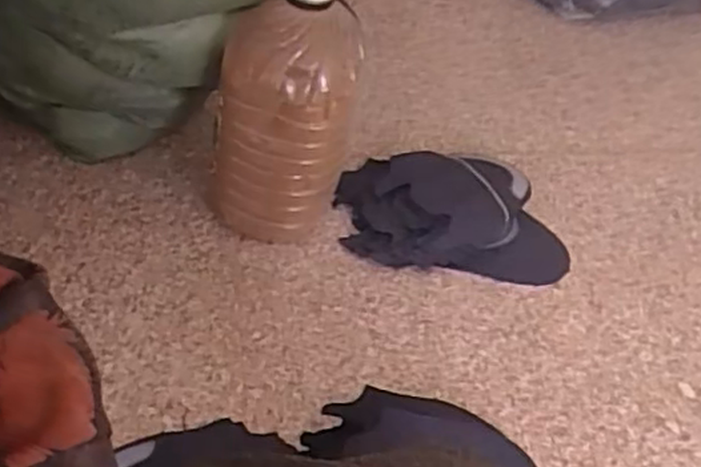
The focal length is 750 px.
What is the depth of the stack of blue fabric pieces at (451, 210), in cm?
109.3
